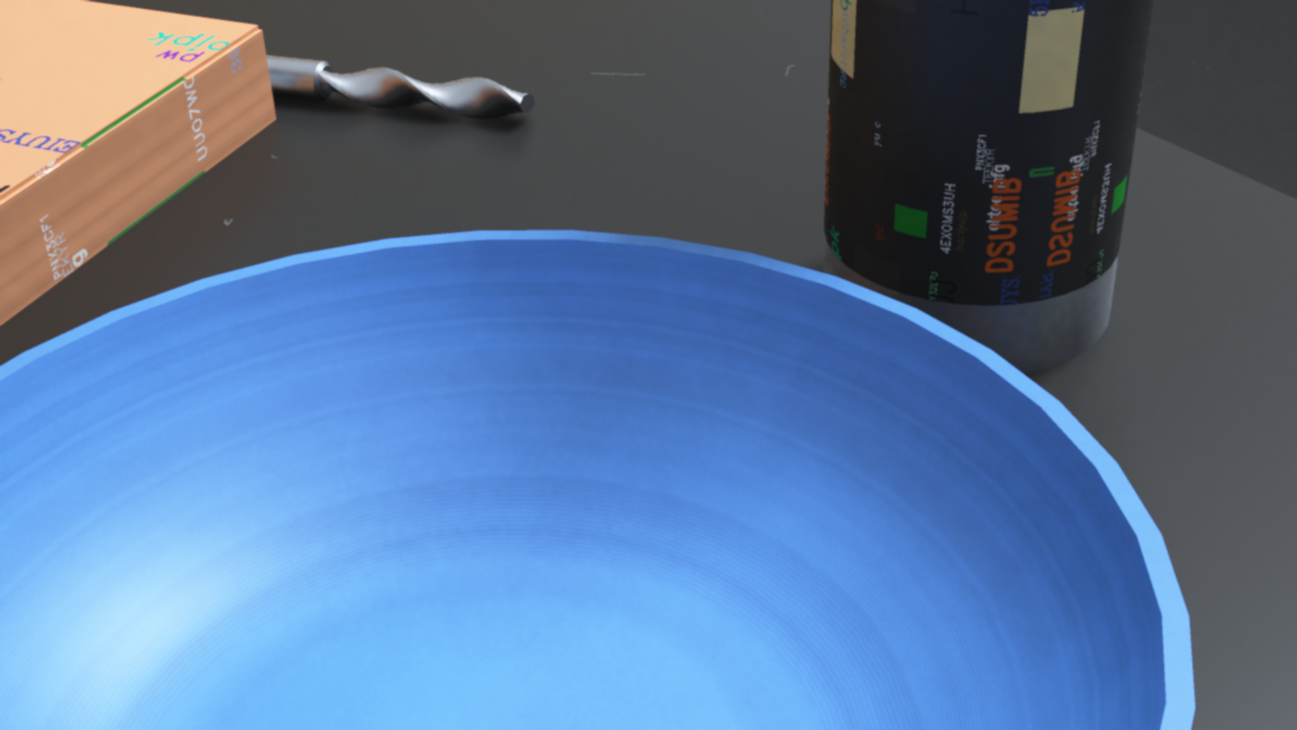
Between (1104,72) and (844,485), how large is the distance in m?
0.085

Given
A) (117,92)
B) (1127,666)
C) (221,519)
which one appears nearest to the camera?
(1127,666)

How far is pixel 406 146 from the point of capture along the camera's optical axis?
0.395 metres

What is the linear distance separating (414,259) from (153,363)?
4.3 centimetres

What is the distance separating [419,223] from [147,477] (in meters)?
0.119

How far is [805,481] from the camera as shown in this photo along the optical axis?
0.847 ft

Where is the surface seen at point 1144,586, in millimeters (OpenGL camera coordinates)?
(58, -26, -203)

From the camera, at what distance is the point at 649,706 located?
0.777ft

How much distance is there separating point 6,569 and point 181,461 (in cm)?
3.2

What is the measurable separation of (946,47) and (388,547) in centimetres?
11.8

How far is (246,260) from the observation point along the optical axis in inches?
13.88

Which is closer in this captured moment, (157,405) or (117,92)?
(157,405)

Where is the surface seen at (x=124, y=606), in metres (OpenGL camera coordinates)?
(-0.074, -0.034, -0.246)

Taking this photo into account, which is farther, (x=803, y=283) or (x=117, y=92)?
(x=117, y=92)

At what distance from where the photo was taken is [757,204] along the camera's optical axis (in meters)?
0.367

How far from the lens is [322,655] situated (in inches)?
9.73

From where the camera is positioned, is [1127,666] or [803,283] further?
[803,283]

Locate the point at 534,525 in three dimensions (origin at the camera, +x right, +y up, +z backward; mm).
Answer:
(-18, -25, -267)

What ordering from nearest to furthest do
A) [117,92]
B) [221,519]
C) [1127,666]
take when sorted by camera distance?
[1127,666]
[221,519]
[117,92]

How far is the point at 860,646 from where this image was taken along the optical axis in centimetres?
23.9

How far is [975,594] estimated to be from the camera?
0.232 metres

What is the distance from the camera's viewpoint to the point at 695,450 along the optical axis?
0.268 meters

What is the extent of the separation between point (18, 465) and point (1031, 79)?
166mm
